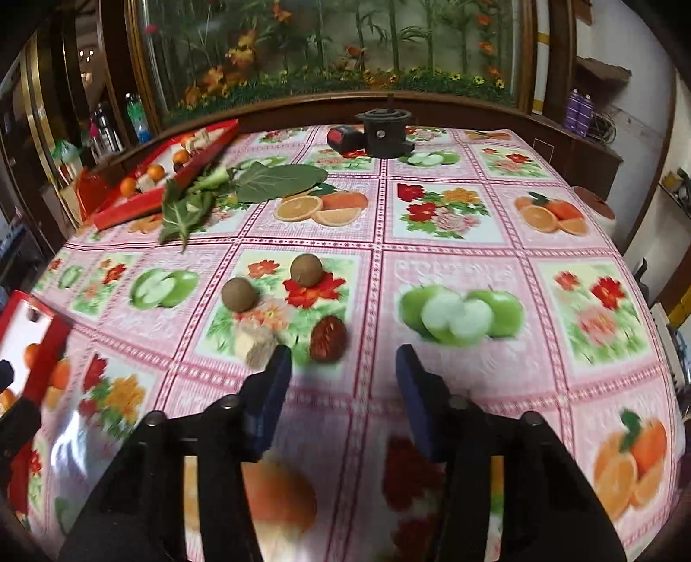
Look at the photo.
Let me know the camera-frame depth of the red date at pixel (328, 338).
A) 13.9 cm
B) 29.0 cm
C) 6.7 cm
A
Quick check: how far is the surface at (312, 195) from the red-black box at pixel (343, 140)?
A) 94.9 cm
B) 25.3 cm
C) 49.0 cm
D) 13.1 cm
D
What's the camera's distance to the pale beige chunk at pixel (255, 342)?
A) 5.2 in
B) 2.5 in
A
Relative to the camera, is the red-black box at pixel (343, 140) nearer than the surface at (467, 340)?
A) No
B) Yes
A
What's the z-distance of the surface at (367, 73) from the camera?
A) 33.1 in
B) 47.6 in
A
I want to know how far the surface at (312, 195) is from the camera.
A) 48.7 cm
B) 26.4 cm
B
